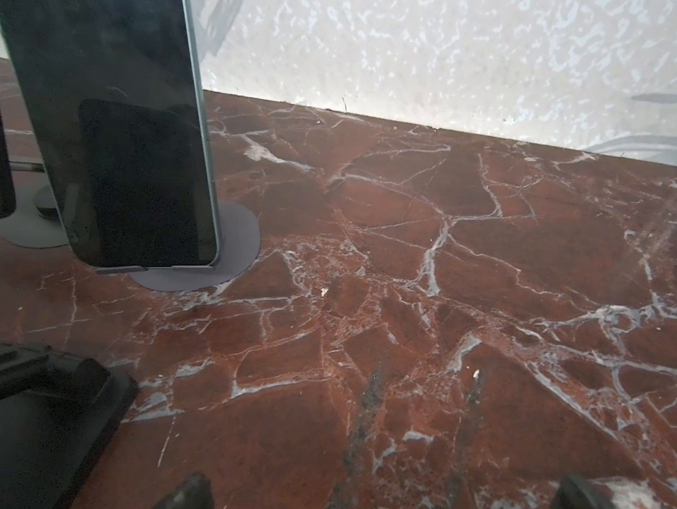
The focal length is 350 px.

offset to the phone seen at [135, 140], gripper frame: Left 109 mm, up 74 mm, forward 109 mm.
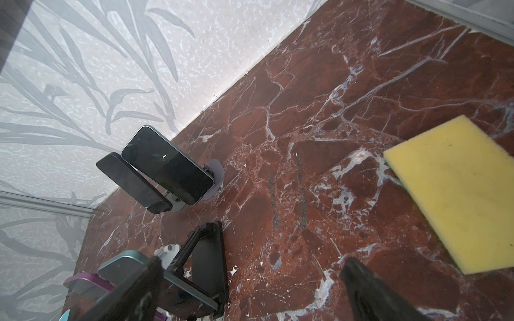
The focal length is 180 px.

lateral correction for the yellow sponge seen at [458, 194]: Right.
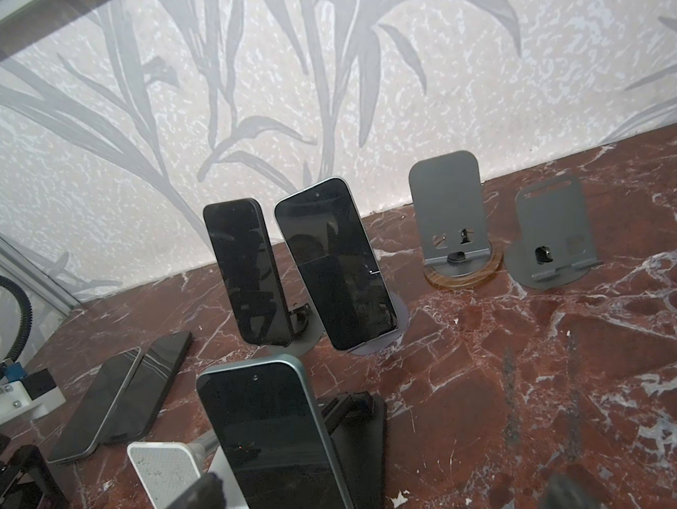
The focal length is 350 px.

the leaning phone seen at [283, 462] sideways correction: Left 56 mm.
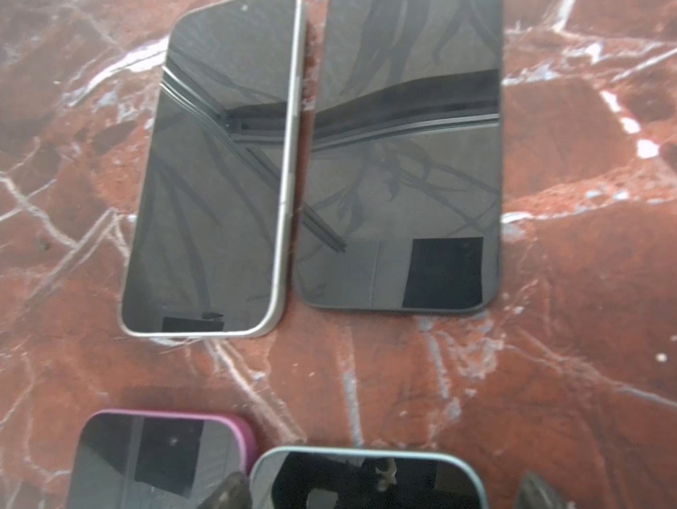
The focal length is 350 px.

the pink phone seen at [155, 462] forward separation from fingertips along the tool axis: 20 mm.
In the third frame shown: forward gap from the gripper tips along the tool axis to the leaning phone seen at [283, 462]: 84 mm.
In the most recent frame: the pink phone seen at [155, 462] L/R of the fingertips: Left.
